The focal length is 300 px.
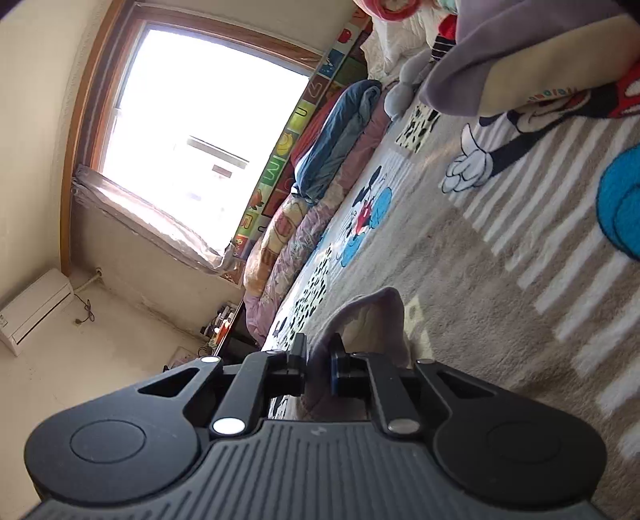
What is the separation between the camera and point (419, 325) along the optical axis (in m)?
0.229

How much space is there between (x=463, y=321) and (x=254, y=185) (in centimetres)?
170.1

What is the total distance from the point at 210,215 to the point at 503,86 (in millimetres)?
1890

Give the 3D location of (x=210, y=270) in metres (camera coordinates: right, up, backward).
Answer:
(-0.668, -0.002, -1.799)

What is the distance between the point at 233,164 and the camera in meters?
1.706

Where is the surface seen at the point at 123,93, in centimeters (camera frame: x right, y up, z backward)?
(-139.6, 127.5, -152.5)

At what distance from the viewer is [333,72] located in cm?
128.8

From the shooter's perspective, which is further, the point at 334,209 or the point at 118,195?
the point at 118,195

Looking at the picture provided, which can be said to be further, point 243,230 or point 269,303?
point 243,230

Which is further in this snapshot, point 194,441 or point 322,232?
point 322,232

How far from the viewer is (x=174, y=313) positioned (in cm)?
228.8

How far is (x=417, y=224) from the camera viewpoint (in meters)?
0.319

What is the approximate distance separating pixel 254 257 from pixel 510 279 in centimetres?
149.5

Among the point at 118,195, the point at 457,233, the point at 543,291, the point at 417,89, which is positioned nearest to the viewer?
the point at 543,291

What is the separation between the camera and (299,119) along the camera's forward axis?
1429 mm

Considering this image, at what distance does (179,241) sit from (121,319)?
105.2 cm

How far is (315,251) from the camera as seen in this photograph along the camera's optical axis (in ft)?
3.803

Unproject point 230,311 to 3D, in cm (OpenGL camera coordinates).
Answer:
(-61.9, -30.1, -207.1)

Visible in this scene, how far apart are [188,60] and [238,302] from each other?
5.728 ft

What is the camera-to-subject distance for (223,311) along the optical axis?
6.757ft

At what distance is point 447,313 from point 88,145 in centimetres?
252.9

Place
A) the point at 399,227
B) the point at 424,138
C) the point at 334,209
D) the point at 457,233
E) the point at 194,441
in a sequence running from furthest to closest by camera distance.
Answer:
the point at 334,209
the point at 424,138
the point at 399,227
the point at 457,233
the point at 194,441

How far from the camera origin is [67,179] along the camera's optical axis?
161.9 cm
